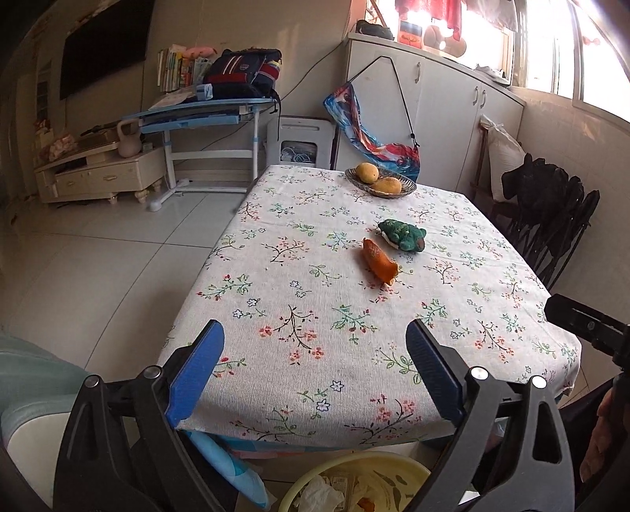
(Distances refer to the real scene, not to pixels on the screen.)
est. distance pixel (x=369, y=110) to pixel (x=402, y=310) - 1195 millimetres.
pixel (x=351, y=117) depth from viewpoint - 1078 millimetres.
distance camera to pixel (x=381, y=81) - 977 millimetres.
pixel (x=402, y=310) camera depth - 221 millimetres.
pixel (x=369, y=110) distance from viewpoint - 1077 millimetres.
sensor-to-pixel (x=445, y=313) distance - 220 millimetres.
